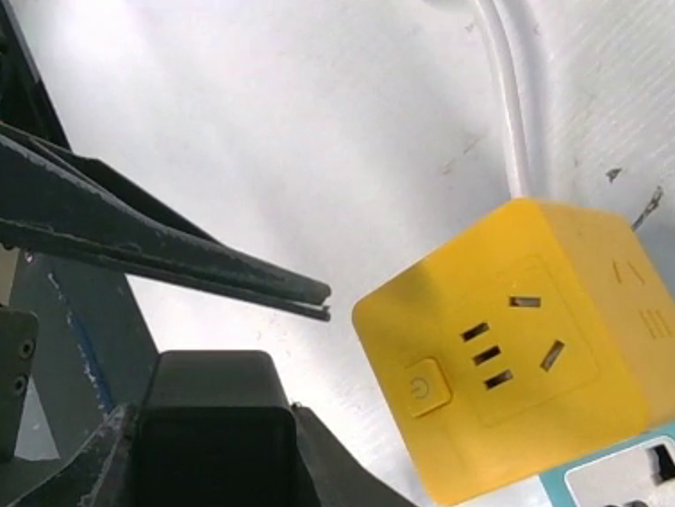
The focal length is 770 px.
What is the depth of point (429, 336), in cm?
19.3
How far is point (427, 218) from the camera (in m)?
0.30
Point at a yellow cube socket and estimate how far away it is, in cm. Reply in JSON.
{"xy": [538, 357], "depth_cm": 17.4}
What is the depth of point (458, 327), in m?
0.19
